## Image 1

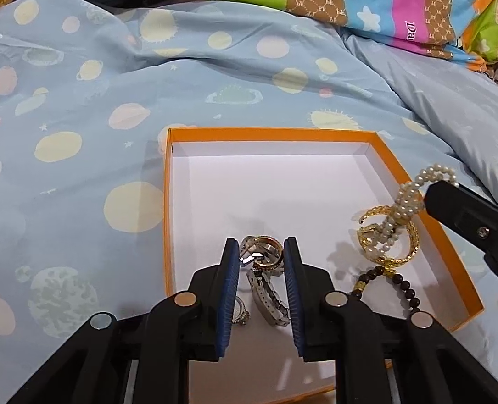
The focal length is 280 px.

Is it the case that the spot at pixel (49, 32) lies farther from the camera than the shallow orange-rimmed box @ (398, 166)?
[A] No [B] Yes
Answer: B
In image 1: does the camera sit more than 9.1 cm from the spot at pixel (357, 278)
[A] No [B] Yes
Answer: B
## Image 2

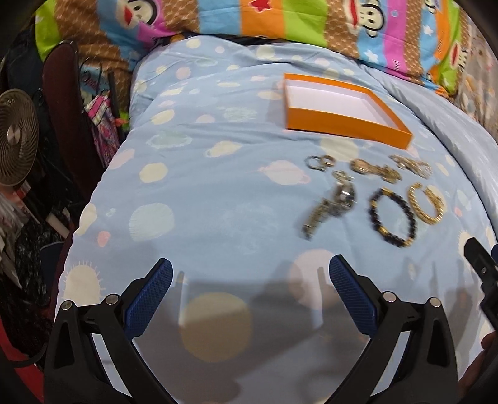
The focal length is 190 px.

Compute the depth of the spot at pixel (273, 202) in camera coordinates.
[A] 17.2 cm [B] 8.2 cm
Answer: A
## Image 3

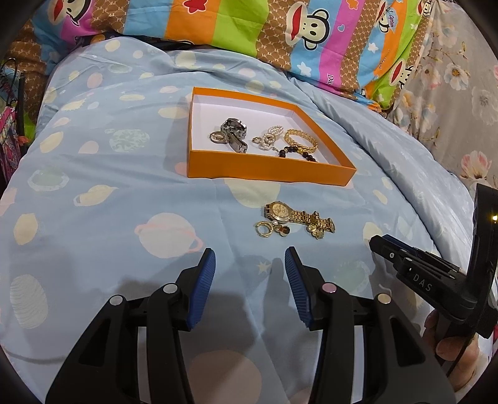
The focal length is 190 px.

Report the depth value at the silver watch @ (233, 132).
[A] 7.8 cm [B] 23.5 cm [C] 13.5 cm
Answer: B
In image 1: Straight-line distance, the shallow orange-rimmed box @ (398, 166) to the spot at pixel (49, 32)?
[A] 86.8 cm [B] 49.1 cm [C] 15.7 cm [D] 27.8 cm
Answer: B
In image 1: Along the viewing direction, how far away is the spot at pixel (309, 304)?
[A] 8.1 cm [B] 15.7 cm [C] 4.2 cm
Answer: A
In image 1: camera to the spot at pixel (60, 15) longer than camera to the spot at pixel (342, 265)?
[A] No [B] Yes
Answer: B
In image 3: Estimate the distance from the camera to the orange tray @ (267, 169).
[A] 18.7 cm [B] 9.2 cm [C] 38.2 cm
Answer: A
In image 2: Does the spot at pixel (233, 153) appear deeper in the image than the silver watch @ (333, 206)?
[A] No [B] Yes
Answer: B
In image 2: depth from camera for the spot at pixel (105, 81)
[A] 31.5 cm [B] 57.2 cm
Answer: A
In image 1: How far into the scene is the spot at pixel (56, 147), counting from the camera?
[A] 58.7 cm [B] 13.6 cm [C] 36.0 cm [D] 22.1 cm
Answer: D
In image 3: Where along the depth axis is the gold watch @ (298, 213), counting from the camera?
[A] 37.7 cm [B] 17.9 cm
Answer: B
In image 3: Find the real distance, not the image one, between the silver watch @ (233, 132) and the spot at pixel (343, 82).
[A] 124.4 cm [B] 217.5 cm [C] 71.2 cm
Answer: C
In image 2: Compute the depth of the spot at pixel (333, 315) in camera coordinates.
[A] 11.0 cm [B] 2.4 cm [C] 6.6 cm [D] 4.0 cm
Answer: A
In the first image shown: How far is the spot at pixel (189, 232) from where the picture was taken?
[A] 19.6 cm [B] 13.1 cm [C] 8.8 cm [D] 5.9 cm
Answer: A
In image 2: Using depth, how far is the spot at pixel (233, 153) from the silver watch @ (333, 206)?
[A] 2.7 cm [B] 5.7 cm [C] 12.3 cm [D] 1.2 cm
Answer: C
